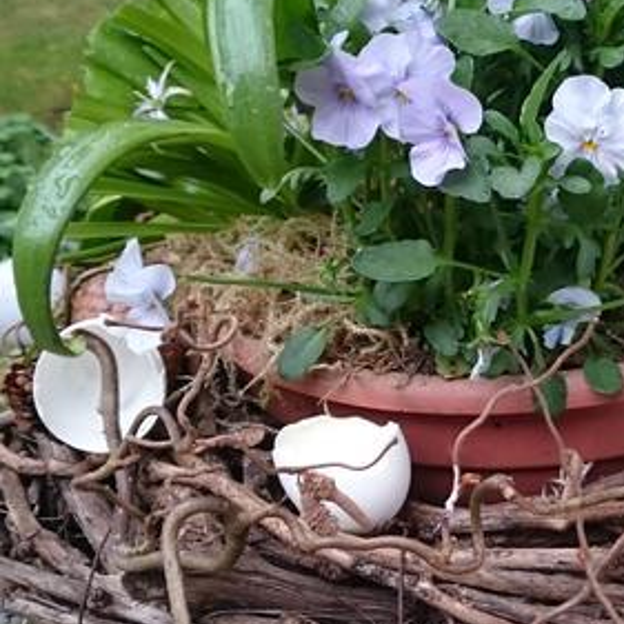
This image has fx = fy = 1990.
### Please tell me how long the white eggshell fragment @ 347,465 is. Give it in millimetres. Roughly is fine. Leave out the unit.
55

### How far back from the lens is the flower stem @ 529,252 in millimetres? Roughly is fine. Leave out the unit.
780

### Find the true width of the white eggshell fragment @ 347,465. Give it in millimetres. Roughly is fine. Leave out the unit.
38

